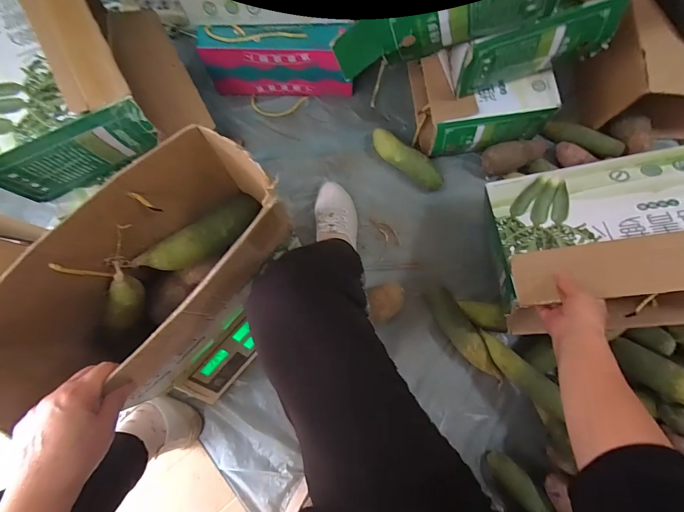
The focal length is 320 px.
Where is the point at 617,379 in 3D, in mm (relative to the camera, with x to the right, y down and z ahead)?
(307, 137, 356)

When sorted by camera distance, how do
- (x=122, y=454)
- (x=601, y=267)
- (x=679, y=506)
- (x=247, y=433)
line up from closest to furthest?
(x=679, y=506) < (x=122, y=454) < (x=601, y=267) < (x=247, y=433)

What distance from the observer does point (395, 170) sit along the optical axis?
76.6 cm

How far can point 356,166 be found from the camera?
0.78m

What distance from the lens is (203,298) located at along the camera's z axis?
348 millimetres

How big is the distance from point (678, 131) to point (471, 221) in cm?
63.0

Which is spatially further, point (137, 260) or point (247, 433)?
point (247, 433)

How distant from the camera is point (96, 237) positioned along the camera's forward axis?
1.322 ft

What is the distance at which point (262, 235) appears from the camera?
378 mm

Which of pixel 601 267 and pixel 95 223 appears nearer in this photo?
pixel 95 223

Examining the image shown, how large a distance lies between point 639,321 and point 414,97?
2.227ft

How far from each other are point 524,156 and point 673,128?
1.547ft

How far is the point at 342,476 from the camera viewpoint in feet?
1.06

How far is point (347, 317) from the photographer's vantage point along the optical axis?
0.32m

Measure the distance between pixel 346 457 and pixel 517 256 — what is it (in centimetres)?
41.5

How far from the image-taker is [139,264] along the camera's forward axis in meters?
0.49

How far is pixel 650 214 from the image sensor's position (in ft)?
1.66

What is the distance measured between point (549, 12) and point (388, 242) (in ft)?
1.54

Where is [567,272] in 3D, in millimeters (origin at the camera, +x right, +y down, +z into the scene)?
(356, 26, 506)

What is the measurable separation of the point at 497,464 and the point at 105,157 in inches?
37.00

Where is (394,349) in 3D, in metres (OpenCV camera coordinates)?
(0.109, 0.194, 0.663)

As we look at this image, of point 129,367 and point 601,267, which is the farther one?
point 601,267

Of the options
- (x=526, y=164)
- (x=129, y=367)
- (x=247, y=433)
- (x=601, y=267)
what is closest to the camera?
(x=129, y=367)
